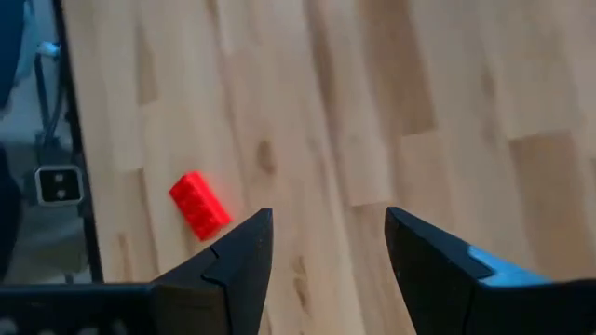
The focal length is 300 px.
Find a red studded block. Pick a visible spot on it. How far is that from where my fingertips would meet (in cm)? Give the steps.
Where the fingertips would meet: pixel (333, 220), depth: about 10.9 cm
Red studded block: pixel (208, 218), depth: about 29.4 cm
Forward = object depth - fingertip depth = 29.4 - 10.9 = 18.5 cm
Right of the fingertips: about -10.3 cm
Down from the fingertips: about 3.0 cm
Straight-line distance = sqrt(forward^2 + right^2 + down^2) = sqrt(18.5^2 + (-10.3)^2 + 3.0^2) = 21.4 cm
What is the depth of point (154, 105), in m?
0.341
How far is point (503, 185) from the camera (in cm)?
22.1
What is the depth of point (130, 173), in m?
0.355
